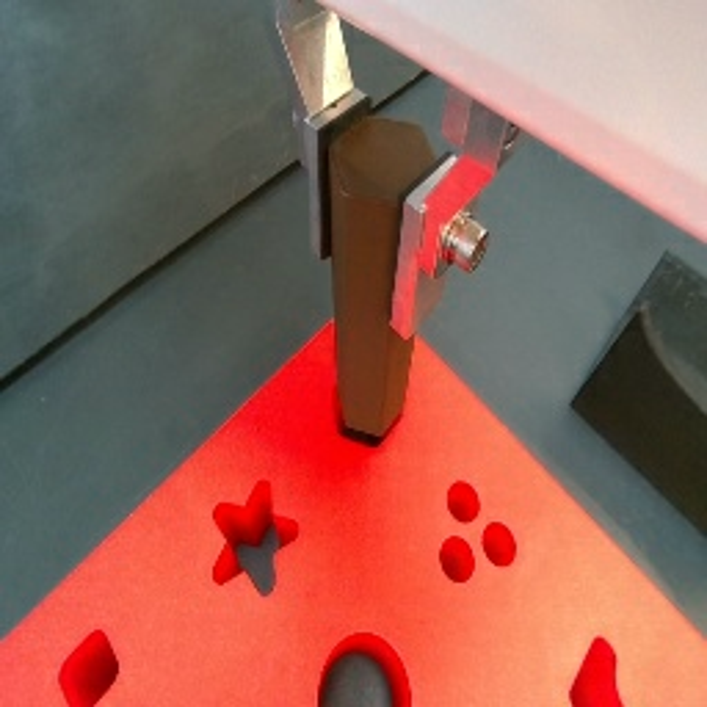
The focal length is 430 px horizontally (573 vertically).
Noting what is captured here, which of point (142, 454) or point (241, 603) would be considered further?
point (142, 454)

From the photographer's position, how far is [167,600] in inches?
6.78

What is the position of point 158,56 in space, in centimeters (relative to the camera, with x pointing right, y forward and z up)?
(-12.6, 29.1, 15.3)

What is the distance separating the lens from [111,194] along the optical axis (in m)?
0.28

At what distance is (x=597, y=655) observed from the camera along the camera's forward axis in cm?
17.9

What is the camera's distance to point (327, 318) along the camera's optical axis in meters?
0.30

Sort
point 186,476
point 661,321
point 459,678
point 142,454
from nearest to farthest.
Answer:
1. point 459,678
2. point 186,476
3. point 142,454
4. point 661,321

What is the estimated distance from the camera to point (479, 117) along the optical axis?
0.10m

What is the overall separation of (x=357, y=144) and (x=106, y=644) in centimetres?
17.5

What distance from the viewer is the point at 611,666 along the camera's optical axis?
0.17 metres

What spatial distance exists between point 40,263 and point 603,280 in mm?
388

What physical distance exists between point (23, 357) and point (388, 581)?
0.24m

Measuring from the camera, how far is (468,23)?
0.229 feet

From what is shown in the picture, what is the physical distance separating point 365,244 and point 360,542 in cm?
10.3

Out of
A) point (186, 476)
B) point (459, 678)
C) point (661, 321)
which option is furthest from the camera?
point (661, 321)

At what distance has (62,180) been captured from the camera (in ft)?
0.88

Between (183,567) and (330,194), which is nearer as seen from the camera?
(330,194)

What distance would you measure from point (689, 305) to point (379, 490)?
241 mm

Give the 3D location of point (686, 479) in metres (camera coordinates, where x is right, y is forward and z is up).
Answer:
(0.188, 0.236, -0.051)

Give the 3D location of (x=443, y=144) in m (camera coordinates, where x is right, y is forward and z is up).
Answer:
(0.087, 0.383, 0.141)

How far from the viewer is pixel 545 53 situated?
0.07 metres

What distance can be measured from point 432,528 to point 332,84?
0.14 metres
